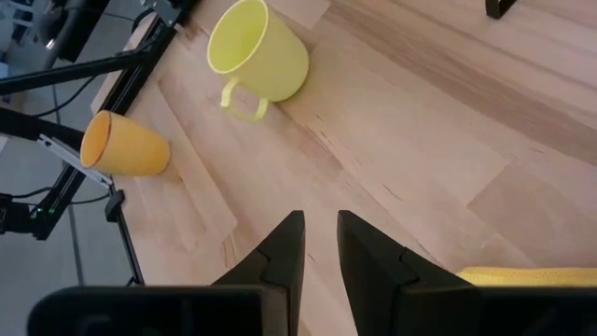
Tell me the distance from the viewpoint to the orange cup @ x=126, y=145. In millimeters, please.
428
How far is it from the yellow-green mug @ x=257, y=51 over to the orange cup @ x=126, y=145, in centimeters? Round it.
26
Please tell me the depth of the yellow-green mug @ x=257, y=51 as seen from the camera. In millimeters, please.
295
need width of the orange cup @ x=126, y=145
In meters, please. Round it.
0.08
